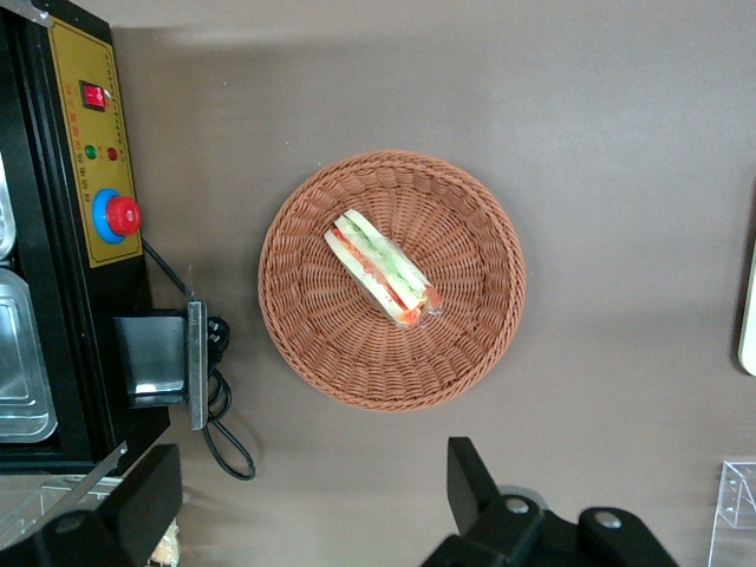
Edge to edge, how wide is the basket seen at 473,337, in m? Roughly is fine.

around 0.29 metres

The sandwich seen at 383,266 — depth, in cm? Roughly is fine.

around 46 centimetres

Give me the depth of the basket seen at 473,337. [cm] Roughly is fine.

around 54 centimetres

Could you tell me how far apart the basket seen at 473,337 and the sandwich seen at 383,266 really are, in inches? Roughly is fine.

around 6 inches

